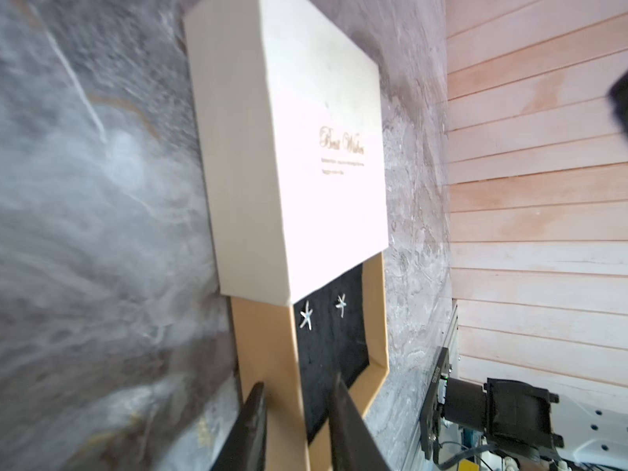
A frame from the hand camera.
Next target the cream card sleeve @ column 328, row 122: what gripper-frame move gets the fingertips there?
[A] right: 1.1 centimetres; up: 8.1 centimetres; forward: 4.0 centimetres
[B] right: 1.1 centimetres; down: 8.1 centimetres; forward: 4.0 centimetres
[A]
